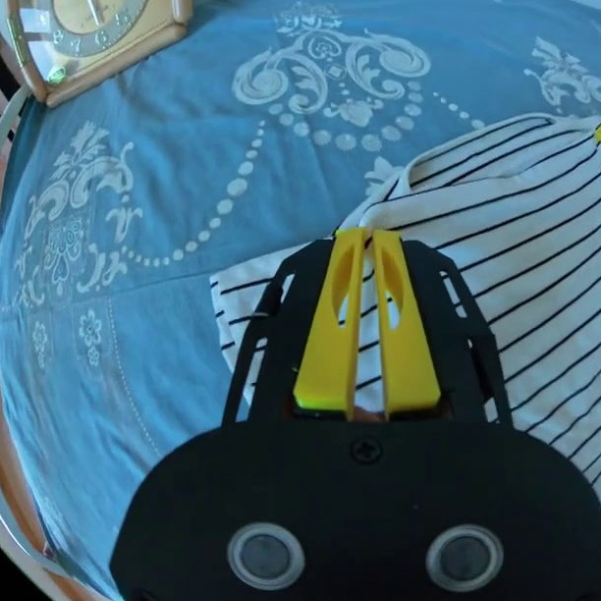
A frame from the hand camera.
- Please report the distance between the lens and the point at (x=260, y=81). Tell me briefly.
- Its depth is about 33.0 centimeters.
- I need the depth offset of the point at (x=228, y=122) relative to the point at (x=403, y=122), please. Tell me briefly.
- Close to 4.7 centimeters.
- what is distance of the point at (x=588, y=288) to the camera
Tell me briefly.
- Estimated at 19.6 centimeters.
- closer one? the point at (x=443, y=194) / the point at (x=279, y=37)
Tell me briefly.
- Closer: the point at (x=443, y=194)
- Estimate the distance between the camera and the point at (x=419, y=101). Tell me briefly.
- Estimated at 27.9 centimeters.
